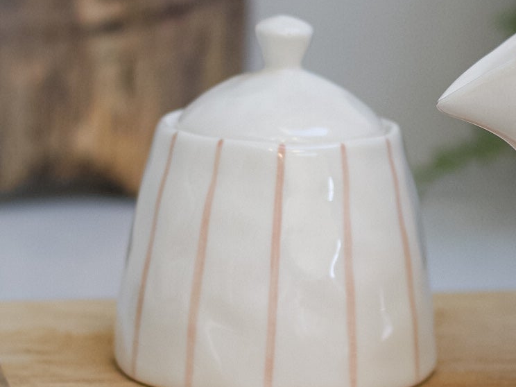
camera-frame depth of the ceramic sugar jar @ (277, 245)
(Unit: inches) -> ~21.0 in
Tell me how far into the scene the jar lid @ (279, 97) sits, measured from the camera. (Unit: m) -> ~0.553 m
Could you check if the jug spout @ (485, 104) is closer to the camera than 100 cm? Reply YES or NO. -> YES
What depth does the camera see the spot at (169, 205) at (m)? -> ~0.546 m
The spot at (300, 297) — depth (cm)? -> ~53.2 cm
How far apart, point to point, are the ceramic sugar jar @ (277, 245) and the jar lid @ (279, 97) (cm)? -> ~4.5 cm
